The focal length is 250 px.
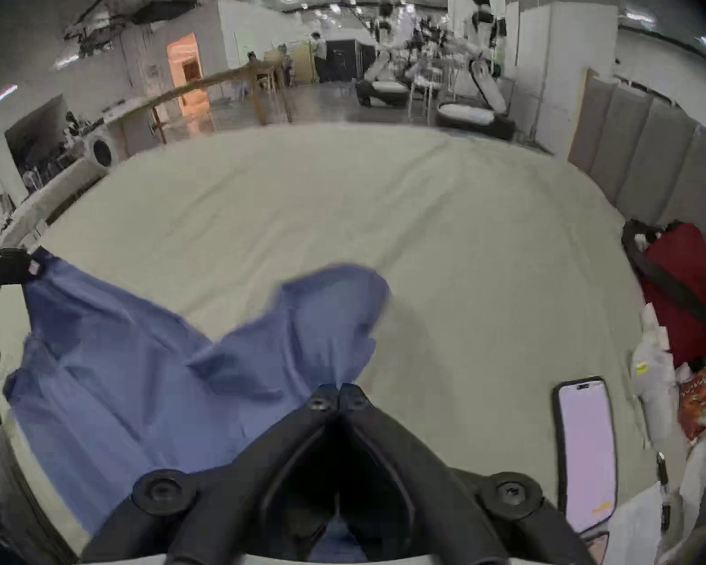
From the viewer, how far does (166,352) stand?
0.619 feet

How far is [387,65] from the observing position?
2529 mm

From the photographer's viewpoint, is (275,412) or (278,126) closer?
(275,412)

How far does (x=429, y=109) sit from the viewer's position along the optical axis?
255.8 cm

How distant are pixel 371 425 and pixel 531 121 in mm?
3479

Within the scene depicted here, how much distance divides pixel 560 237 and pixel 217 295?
1.704 feet

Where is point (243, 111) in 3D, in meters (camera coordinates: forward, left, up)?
(3.898, 2.100, 3.339)

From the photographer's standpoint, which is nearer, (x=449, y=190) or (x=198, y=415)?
(x=198, y=415)

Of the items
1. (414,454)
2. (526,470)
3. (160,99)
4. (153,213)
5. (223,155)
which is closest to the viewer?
(414,454)

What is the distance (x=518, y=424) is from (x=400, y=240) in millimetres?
251

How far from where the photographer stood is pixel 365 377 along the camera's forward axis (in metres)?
0.208

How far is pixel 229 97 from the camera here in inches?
192.39

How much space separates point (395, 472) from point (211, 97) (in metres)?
7.957

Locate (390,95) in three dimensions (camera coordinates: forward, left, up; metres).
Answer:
(2.709, -0.515, 2.429)

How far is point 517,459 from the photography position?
0.151m

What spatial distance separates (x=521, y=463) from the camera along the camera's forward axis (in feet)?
0.486

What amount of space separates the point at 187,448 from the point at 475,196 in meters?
0.519

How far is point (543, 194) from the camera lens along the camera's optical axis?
0.427 metres

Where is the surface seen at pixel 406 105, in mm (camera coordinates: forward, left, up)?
(2927, -775, 2442)

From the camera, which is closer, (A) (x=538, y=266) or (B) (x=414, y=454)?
(B) (x=414, y=454)

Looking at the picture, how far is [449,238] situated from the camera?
328 mm

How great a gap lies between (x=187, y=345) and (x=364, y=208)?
0.985ft

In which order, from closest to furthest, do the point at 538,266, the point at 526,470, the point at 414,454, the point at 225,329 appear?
the point at 414,454
the point at 526,470
the point at 225,329
the point at 538,266
